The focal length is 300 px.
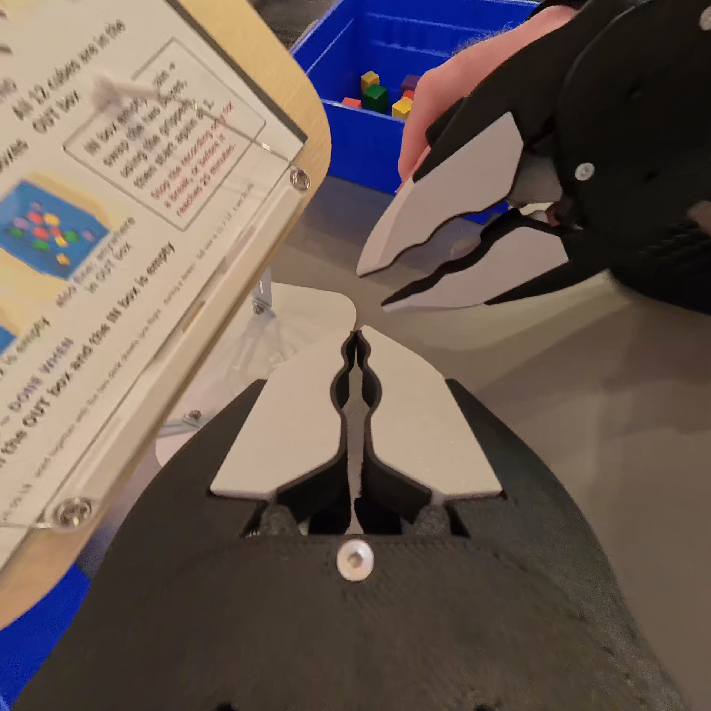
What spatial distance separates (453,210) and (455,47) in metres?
0.42

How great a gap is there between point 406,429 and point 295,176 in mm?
157

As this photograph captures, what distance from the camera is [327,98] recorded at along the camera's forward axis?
1.352ft

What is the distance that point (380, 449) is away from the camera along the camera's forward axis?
2.83 inches

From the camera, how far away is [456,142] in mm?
118

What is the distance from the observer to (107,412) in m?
0.14

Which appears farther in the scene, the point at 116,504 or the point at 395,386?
the point at 116,504

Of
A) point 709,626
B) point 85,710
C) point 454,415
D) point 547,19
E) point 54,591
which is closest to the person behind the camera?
point 85,710

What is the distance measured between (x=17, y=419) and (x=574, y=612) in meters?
0.19

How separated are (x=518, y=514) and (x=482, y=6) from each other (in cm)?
52.6

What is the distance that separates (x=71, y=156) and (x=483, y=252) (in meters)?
0.19

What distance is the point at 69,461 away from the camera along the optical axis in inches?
5.06

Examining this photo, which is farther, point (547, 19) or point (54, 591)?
point (54, 591)

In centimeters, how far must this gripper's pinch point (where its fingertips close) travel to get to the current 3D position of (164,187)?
12.0

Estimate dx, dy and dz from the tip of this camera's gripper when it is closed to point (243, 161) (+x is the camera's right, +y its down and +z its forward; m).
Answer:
(-0.063, -0.097, 0.023)

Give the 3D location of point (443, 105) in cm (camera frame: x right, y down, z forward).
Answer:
(4.2, -12.0, 14.3)

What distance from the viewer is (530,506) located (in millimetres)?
60

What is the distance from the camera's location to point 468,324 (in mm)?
317

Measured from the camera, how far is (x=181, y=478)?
66 millimetres

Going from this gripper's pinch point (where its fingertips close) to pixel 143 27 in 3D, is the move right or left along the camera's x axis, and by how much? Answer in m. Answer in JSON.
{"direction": "left", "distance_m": 0.102}

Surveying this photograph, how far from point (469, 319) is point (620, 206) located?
202mm

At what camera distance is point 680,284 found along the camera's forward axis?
0.29 meters

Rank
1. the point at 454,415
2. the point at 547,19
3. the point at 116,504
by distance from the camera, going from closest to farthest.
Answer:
the point at 454,415
the point at 547,19
the point at 116,504

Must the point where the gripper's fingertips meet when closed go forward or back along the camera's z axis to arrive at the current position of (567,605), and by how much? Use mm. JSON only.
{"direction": "back", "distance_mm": 99}

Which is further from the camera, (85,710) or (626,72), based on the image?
(626,72)

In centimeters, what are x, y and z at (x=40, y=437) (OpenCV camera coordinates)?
(-13.1, 3.4, 12.4)

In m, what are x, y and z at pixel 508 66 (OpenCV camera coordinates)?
(0.053, -0.100, 0.103)
